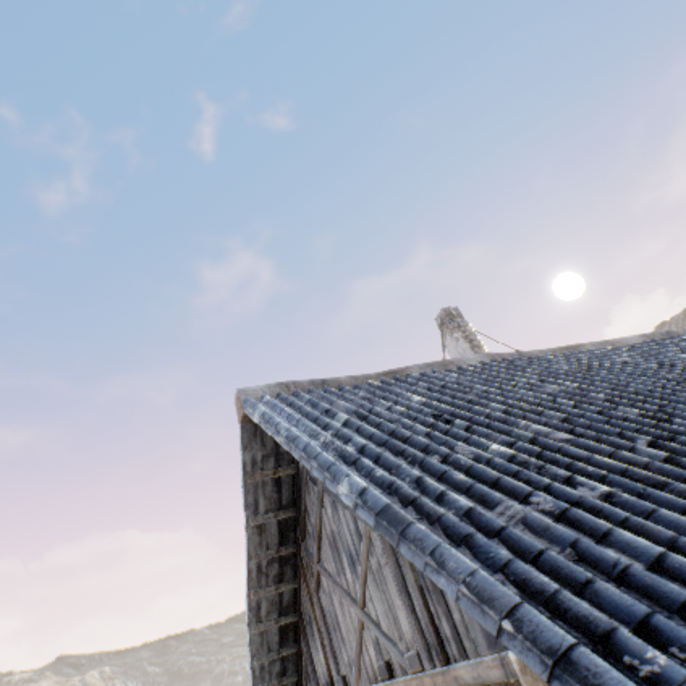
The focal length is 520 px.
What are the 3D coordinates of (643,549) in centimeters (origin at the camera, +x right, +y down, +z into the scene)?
(127, 88, 238)

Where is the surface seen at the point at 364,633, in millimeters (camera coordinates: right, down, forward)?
(175, 2648, 4944)

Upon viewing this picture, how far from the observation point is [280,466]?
6159mm

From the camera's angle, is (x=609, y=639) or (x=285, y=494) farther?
(x=285, y=494)

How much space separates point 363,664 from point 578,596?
3577mm

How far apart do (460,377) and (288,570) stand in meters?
3.17

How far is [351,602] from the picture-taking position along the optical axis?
5.07 m

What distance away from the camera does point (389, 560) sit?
424 cm

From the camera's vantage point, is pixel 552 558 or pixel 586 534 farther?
pixel 586 534

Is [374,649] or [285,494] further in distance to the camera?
[285,494]

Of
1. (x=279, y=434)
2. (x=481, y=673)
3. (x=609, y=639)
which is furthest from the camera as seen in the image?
(x=279, y=434)

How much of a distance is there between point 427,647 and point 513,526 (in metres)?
1.72

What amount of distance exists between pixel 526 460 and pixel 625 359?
13.5 feet

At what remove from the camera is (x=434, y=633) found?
3.75 metres

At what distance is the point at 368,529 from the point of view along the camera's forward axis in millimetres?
4590

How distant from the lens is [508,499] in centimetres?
303

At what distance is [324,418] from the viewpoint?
15.3 ft

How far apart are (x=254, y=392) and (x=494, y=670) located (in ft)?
11.4

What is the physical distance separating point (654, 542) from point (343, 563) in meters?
3.32

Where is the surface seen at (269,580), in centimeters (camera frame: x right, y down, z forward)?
(-92, 290, 648)

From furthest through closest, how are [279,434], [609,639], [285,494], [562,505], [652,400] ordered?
[285,494], [652,400], [279,434], [562,505], [609,639]

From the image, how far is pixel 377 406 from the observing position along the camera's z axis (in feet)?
17.1

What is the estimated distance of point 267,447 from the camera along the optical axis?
19.8 ft
